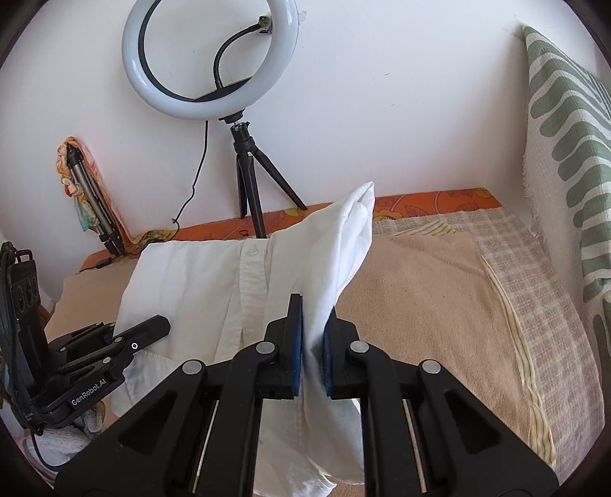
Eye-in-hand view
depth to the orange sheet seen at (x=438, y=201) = 40 cm
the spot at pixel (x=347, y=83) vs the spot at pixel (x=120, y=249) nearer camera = the spot at pixel (x=347, y=83)
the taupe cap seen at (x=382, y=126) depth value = can't see any taupe cap
